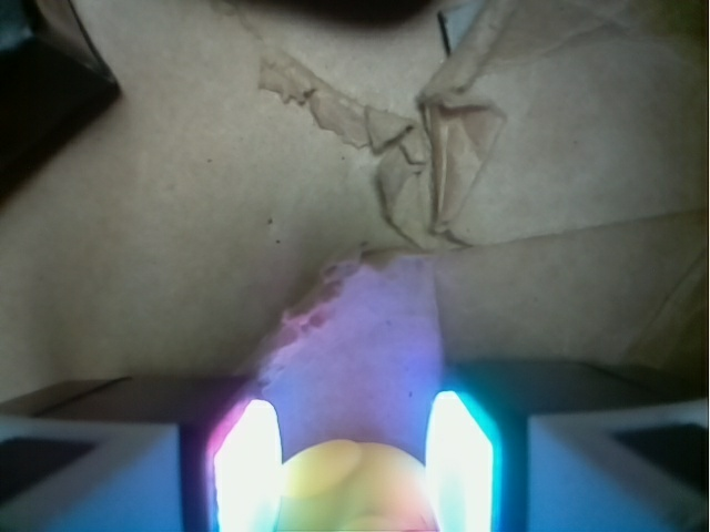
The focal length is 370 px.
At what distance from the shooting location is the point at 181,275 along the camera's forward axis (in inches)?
2.48

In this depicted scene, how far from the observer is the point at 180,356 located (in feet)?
0.21

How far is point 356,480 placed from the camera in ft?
0.21

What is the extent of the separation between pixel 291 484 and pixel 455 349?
0.04 m

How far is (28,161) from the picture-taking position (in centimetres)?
6.0

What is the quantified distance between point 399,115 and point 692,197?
0.05 m

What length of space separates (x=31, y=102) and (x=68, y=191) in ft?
0.06

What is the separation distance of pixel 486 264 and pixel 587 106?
2.9cm

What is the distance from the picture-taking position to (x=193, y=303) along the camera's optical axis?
0.208ft

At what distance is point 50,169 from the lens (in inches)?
2.39

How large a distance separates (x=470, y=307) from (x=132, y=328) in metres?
0.06

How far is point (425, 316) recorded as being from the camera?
61 millimetres

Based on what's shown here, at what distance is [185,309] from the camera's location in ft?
0.21

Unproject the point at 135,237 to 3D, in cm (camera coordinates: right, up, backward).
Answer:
(-3.5, 0.6, -6.2)

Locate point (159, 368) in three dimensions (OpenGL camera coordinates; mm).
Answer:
(-32, -18, -65)

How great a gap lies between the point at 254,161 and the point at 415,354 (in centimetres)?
4.2

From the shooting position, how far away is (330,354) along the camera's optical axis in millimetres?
63

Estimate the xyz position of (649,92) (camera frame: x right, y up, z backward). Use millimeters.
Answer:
(49, 28, -52)
